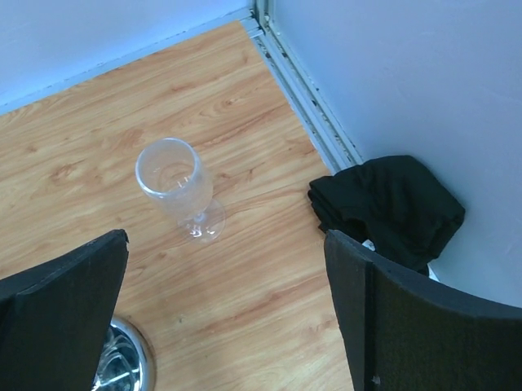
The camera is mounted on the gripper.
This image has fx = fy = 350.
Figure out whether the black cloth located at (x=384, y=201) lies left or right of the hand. right
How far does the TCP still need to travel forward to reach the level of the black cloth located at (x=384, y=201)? 6.8in
